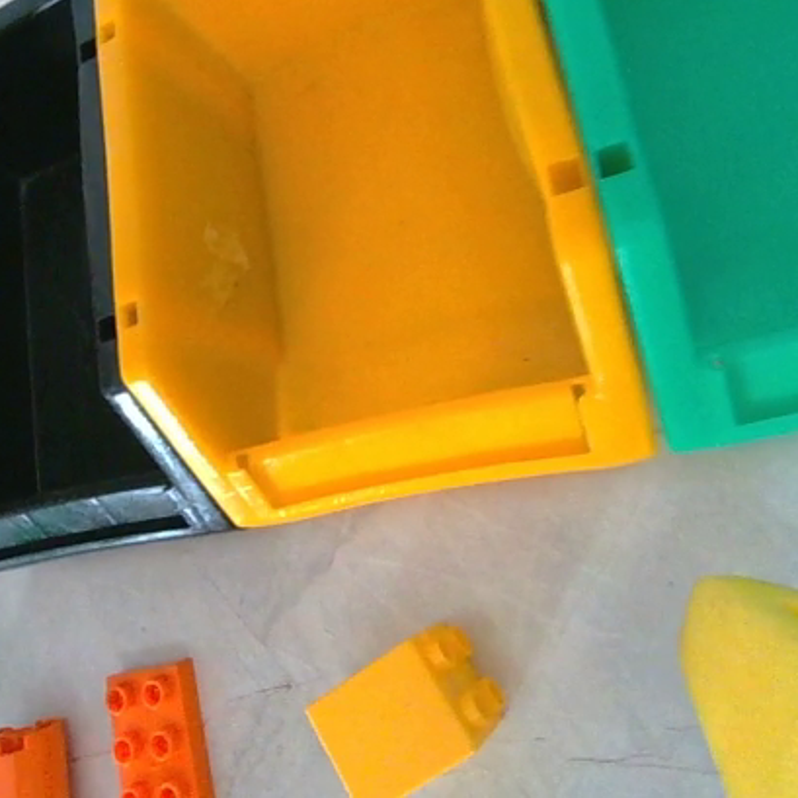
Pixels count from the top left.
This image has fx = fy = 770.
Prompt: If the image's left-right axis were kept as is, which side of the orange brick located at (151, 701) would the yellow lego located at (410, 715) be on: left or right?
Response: right

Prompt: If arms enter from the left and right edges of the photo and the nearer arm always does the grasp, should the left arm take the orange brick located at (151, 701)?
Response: yes

